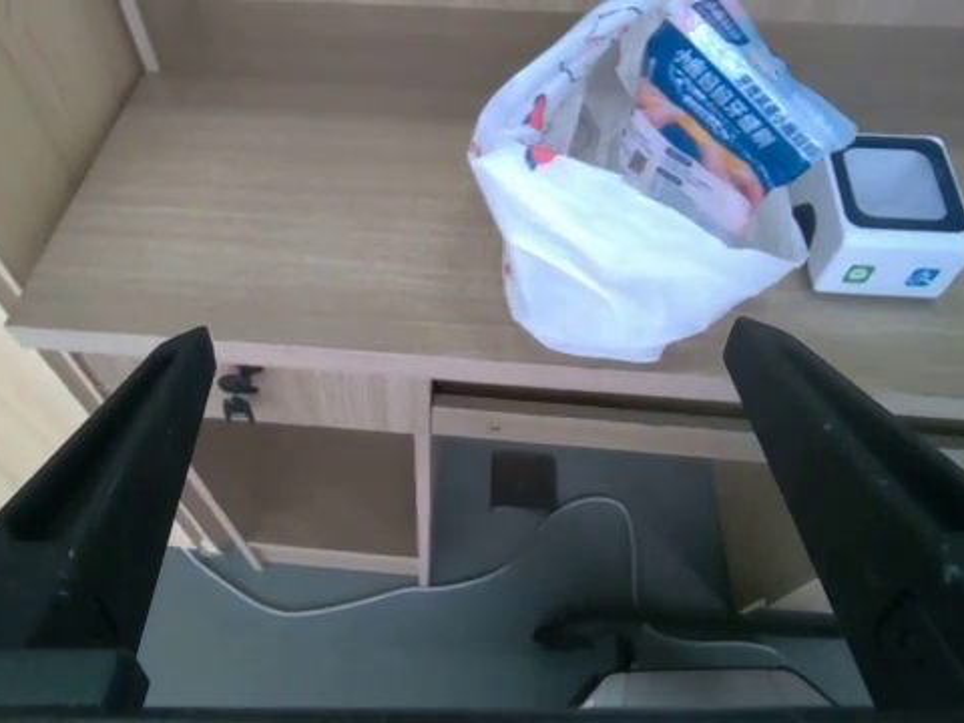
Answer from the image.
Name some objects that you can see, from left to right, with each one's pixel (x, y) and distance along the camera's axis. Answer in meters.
- white plastic bag: [595, 266]; 0.417 m
- blue snack packet: [719, 123]; 0.412 m

